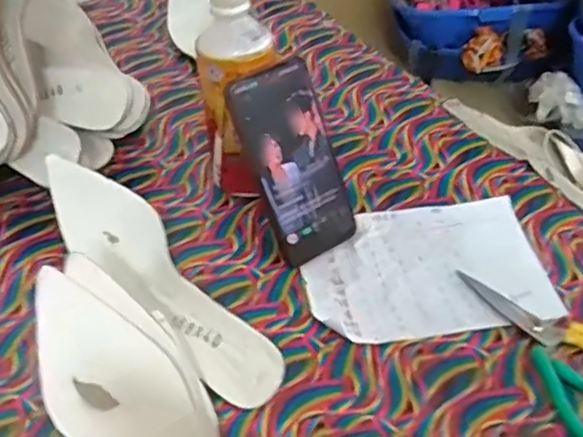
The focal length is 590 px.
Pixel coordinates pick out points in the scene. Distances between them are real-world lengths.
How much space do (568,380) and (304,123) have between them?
28.5 cm

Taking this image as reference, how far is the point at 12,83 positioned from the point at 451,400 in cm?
44.6

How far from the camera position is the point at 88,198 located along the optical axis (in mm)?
491

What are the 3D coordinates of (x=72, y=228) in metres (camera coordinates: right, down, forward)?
(-0.182, 0.008, 0.487)

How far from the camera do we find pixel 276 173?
48.7cm

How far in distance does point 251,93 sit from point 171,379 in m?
0.222

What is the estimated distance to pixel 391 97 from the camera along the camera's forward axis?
0.680 m

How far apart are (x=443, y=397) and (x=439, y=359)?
0.031 m

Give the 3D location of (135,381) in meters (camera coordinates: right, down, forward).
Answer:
(-0.101, 0.106, 0.383)

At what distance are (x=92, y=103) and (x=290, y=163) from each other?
0.204 meters

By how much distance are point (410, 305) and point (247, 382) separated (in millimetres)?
152

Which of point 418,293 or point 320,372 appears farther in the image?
point 418,293

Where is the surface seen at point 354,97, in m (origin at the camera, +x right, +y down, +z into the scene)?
(0.071, -0.138, 0.677)

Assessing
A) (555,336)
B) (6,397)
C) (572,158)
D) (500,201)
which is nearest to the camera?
(6,397)

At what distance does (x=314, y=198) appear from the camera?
1.671 feet

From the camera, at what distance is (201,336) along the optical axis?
1.469 ft

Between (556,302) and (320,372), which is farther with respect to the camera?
(556,302)

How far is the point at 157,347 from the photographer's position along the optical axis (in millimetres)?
398

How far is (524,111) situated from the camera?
1823 mm

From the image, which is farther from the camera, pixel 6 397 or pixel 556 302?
pixel 556 302

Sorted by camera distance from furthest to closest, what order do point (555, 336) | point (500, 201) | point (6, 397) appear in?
point (500, 201) → point (555, 336) → point (6, 397)

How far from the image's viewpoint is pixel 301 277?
50.4 centimetres

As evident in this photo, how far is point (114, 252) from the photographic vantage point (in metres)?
0.489
